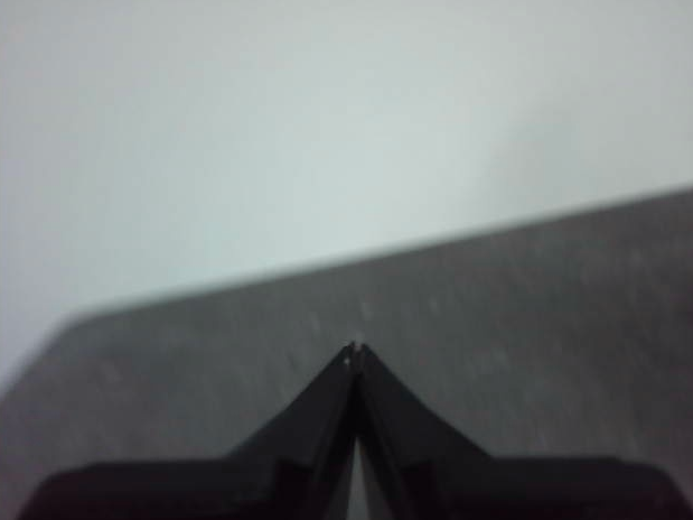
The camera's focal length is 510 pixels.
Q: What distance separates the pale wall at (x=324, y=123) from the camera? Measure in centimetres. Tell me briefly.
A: In camera coordinates, the pale wall at (x=324, y=123) has a depth of 72.9 cm.
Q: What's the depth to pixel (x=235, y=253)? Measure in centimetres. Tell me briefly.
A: Seen from the camera, pixel (x=235, y=253) lies at a depth of 78.5 cm.
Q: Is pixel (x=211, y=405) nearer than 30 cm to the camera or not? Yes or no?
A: No.
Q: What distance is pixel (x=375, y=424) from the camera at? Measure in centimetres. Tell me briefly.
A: Relative to the camera, pixel (x=375, y=424) sits at a depth of 9.2 cm.
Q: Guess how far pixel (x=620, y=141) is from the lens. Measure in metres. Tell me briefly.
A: From where the picture was taken, pixel (x=620, y=141) is about 0.783 m away.
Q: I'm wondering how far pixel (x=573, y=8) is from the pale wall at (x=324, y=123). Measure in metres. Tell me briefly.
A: Pixel (x=573, y=8) lies at a distance from the pale wall at (x=324, y=123) of about 0.383 m.
